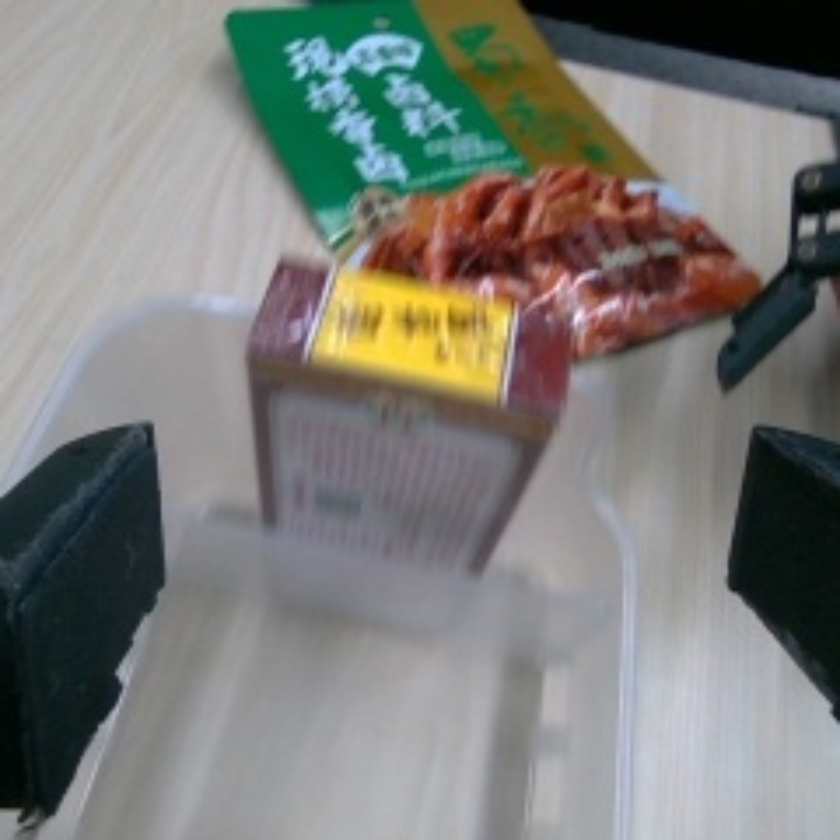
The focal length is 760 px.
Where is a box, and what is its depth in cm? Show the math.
Location: (411, 376)
Edge pixels: (250, 384), (539, 452)
Apparent size = sqrt((539 - 250)**2 + (452 - 384)**2) = 297 px
Real size ~ 5.8 cm
Distance from the camera = focal length * real size / apparent size = 760 * 5.8 / 297 = 14.8 cm
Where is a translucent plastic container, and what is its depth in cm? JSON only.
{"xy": [372, 698], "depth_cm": 22.6}
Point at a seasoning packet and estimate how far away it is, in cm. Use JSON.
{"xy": [477, 183], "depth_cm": 33.2}
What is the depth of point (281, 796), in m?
0.211
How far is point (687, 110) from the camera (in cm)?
38.5
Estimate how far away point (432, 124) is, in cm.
34.9
